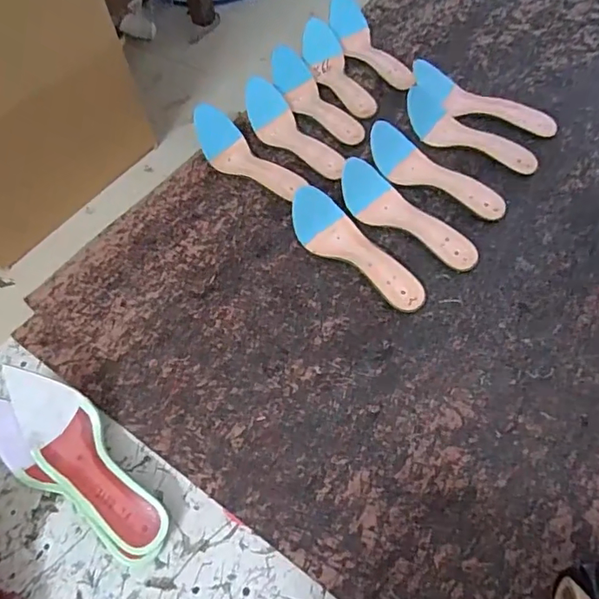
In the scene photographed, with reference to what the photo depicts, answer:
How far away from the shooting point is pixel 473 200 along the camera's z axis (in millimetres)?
722

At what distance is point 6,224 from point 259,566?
54.9 centimetres

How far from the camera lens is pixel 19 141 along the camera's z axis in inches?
25.56

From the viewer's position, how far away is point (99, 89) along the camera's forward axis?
2.294 ft

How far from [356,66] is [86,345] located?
26.94 inches

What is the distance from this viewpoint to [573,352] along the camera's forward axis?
0.597m

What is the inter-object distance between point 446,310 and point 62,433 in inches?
18.55

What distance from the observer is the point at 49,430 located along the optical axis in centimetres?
54.6

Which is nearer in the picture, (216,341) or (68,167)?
(216,341)

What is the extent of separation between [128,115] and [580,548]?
31.13 inches

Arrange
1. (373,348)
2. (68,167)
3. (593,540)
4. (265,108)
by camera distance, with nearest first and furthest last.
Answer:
(593,540), (373,348), (68,167), (265,108)

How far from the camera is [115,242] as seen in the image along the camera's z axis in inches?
28.96

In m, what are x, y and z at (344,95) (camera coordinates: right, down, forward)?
(0.077, -0.353, 0.875)

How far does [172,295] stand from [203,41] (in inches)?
26.07

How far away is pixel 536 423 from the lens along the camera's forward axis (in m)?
0.555

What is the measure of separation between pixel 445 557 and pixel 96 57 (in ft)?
2.392

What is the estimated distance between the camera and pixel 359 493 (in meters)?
0.526

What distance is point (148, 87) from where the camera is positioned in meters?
0.925

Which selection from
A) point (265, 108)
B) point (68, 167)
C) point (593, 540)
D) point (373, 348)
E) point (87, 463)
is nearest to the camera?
point (593, 540)

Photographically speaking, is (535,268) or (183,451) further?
(535,268)

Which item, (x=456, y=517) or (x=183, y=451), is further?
(x=183, y=451)

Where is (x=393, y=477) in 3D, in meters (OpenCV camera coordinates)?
(0.099, 0.187, 0.533)

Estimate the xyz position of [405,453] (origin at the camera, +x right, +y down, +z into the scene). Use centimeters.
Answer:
(11.5, 16.6, 54.5)
